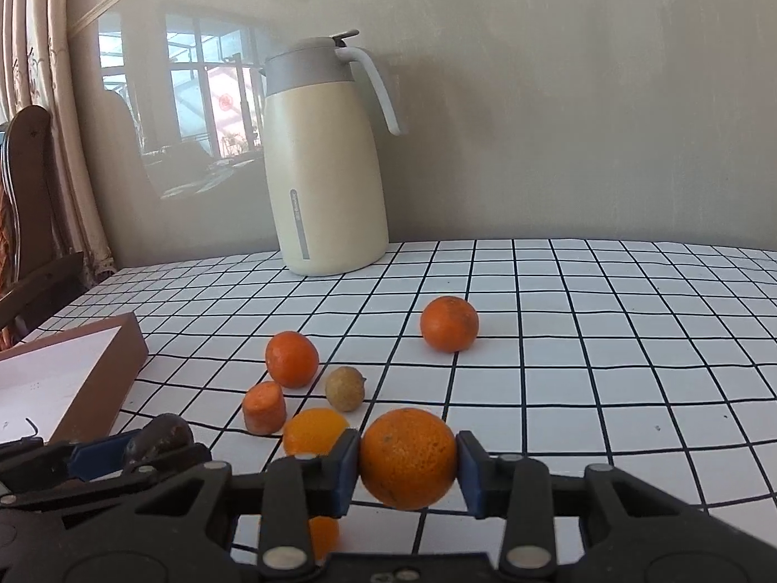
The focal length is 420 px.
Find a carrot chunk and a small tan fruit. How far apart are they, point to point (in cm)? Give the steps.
Carrot chunk: at (263, 407), depth ≈ 23.2 cm
Small tan fruit: at (344, 389), depth ≈ 24.2 cm
Offset in the image plane ≈ 4.8 cm
Depth offset = 24.2 − 23.2 = 1.0 cm
Distance = √(offset in the image plane² + depth offset²) = √(4.8² + 1.0²) = 4.9 cm
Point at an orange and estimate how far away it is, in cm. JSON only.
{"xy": [408, 458], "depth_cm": 11.9}
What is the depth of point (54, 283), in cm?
54.7
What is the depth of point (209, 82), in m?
0.487
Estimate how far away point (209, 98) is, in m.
0.500
